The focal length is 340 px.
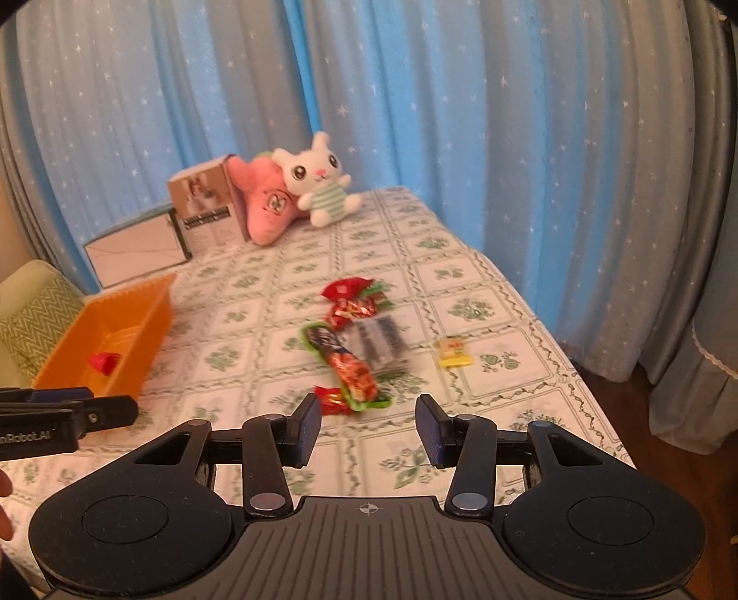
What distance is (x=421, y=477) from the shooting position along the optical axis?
0.241 metres

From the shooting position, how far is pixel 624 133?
647 millimetres

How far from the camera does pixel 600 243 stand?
88.7cm

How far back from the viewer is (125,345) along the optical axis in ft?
1.504

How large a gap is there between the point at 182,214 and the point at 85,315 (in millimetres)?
299

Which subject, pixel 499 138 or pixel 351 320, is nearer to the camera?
pixel 351 320

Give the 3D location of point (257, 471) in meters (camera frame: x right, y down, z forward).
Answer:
(-0.024, 0.033, 0.066)

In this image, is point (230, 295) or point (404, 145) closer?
point (230, 295)

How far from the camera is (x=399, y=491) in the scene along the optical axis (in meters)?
0.234

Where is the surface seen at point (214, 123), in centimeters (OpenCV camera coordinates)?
(-43.2, -54.8, 78.7)

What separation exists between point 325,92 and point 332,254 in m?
0.450

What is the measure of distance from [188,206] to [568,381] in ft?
2.377

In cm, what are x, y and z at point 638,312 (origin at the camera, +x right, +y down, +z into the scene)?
(89.4, -2.3, 88.4)

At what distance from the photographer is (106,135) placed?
2.618 ft

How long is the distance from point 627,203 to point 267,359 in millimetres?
1033

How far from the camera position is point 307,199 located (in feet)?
2.074

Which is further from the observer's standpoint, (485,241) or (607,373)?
(607,373)

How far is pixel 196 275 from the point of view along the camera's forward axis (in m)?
0.606

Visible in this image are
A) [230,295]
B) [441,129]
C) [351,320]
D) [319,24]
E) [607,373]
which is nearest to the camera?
[351,320]

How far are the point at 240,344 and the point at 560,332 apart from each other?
3.714 ft

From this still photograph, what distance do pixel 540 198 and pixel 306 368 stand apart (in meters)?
0.778

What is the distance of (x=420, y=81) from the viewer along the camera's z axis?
0.699m

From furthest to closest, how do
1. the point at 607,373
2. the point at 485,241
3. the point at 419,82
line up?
the point at 607,373 > the point at 485,241 > the point at 419,82
